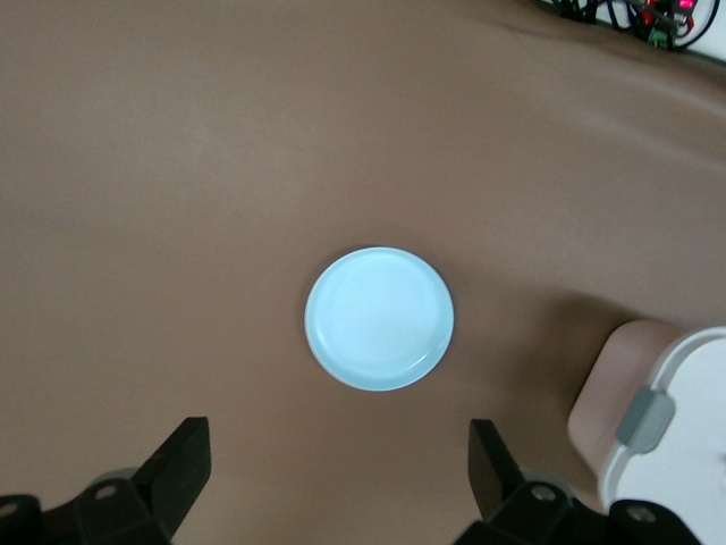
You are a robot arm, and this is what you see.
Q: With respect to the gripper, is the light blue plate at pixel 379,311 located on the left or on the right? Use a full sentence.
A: In this image, the light blue plate at pixel 379,311 sits on the gripper's right.
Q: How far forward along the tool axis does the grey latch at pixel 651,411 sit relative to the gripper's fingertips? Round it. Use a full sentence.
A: Only counting the approach direction, the grey latch at pixel 651,411 is forward of the fingertip plane by 26 centimetres.
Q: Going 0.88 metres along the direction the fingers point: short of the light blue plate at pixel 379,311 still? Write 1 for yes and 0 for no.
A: 0
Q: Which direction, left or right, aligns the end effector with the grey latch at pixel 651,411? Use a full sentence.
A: Relative to the gripper, the grey latch at pixel 651,411 is on the right.
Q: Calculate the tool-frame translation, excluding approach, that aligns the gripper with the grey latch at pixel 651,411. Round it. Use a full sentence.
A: It's 29 centimetres right and 9 centimetres down in the gripper's frame.
